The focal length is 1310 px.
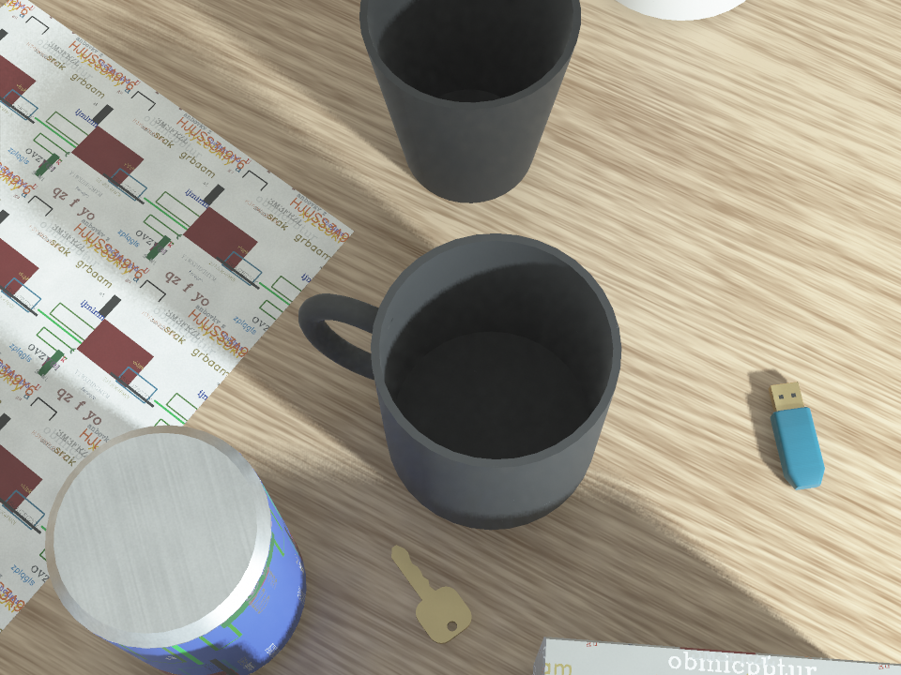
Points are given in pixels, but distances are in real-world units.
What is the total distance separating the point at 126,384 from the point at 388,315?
14.7cm

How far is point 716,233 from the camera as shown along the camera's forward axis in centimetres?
58.2

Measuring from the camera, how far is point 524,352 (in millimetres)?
559

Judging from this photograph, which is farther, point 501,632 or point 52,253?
point 52,253

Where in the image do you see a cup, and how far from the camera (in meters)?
[469,70], 0.594 meters

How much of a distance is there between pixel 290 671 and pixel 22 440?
151mm

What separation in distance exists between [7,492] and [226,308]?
0.12 metres

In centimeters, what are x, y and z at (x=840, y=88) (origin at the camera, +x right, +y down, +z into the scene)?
(18.1, -11.6, 60.8)

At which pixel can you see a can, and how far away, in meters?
(175, 553), 0.422 meters

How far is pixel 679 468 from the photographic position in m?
0.54

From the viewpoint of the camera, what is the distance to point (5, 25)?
24.62 inches

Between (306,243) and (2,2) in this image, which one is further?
(2,2)

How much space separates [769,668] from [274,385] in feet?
0.77

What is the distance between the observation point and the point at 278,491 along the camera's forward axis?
0.54 meters

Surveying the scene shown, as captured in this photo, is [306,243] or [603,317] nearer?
[603,317]

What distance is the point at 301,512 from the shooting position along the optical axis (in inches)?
21.21

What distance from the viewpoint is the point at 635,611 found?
0.52 m

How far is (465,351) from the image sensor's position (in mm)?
559

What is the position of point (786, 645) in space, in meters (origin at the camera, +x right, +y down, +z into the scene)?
(0.133, 0.122, 0.517)
